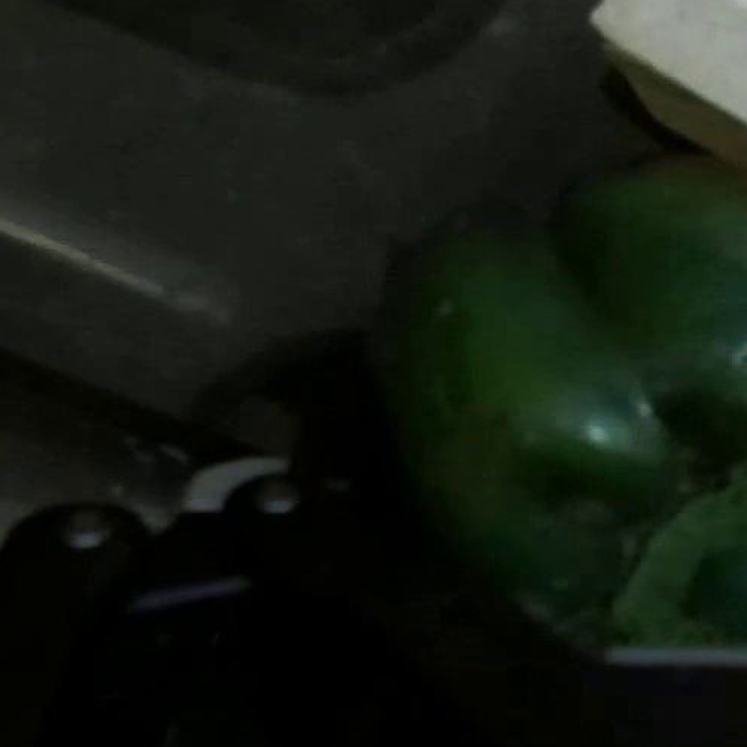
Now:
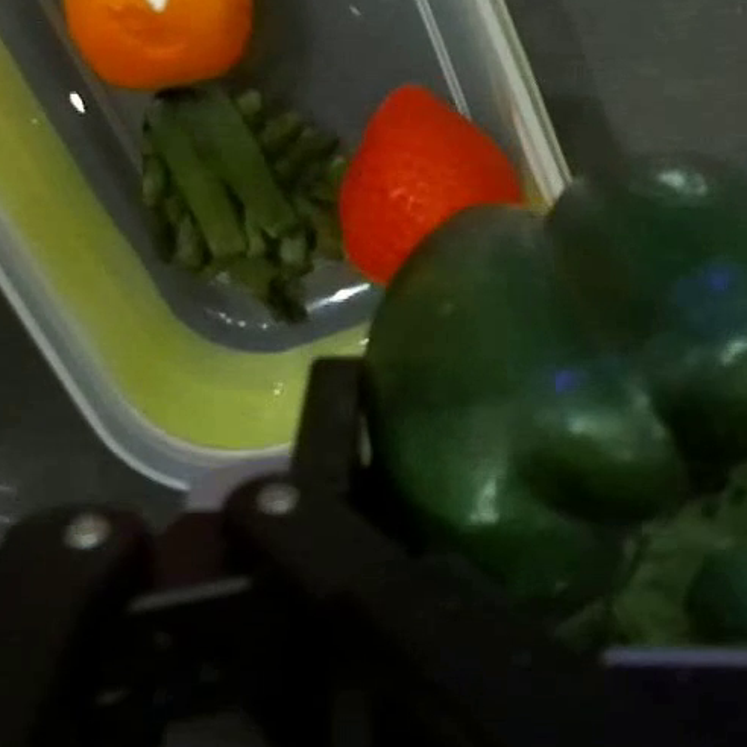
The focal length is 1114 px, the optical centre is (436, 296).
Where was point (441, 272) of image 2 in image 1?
moved
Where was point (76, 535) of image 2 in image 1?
on the gripper
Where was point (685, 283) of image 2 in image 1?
moved
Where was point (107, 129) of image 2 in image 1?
out of view
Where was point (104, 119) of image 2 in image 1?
out of view
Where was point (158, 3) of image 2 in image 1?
out of view
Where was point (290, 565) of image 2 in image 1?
on the gripper
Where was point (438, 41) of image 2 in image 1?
out of view
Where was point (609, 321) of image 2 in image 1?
moved
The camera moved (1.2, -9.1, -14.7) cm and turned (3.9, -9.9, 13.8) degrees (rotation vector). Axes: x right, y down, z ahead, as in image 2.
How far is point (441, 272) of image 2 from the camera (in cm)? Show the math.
Same point in image 1: it moved, so can't triangulate
Estimated depth ≈ 14.4 cm
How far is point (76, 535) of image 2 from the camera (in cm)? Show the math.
Same point in image 1: it moves with the camera, so can't triangulate
Estimated depth ≈ 10.7 cm
